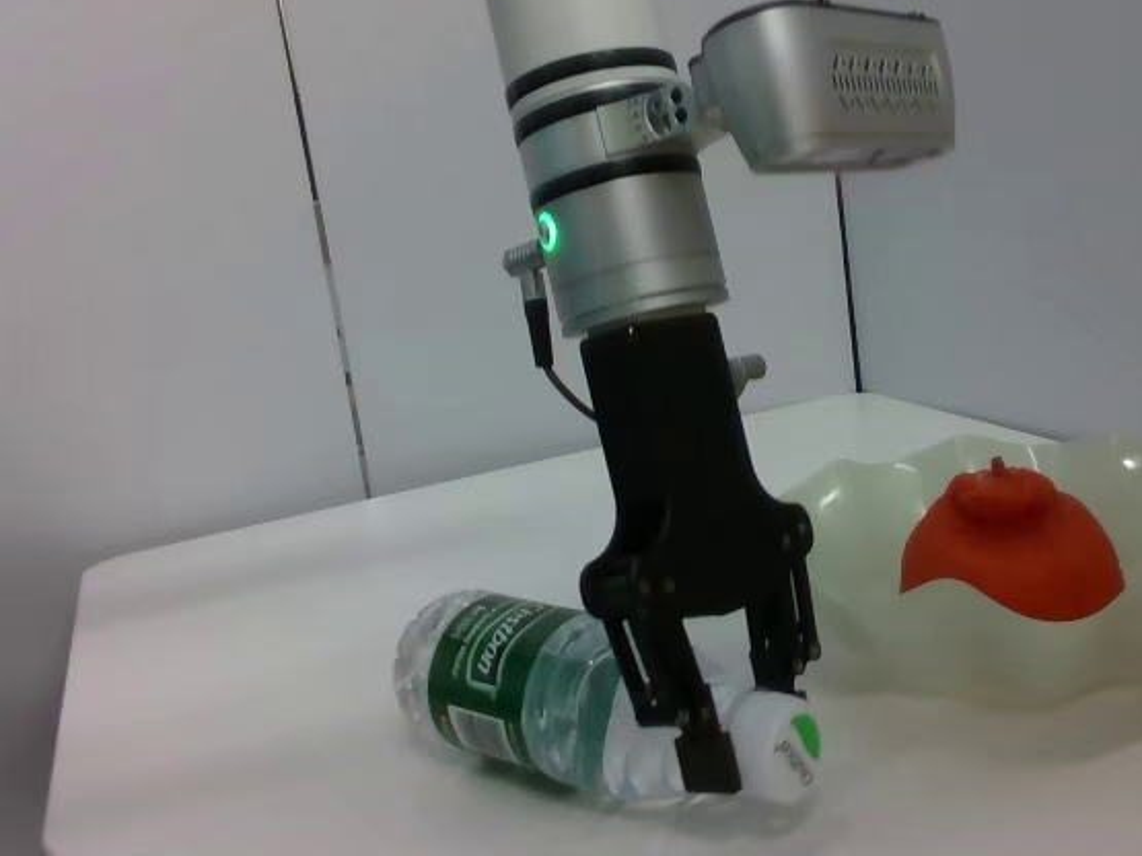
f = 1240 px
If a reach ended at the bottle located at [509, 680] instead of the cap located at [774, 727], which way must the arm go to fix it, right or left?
Right
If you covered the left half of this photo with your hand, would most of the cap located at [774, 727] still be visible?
Yes
